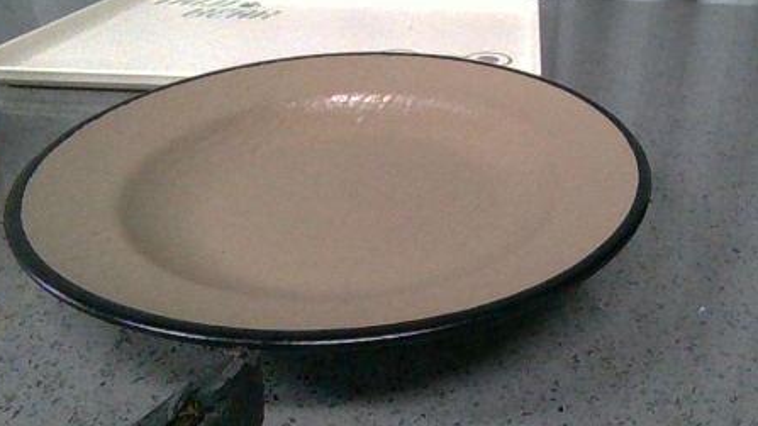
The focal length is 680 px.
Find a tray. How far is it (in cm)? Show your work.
Position in the image: (263, 33)
Opposite edges: (11, 40), (538, 19)
Size in pixels = sqrt((538 - 11)^2 + (40 - 19)^2) = 527 px
Real size ≈ 40.3 cm
Depth = focal length * real size / size in pixels = 680 * 40.3 / 527 = 52.0 cm
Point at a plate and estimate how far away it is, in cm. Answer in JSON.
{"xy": [331, 202], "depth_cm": 28.4}
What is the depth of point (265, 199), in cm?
28.2
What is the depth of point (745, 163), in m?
0.365
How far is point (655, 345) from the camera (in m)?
0.235
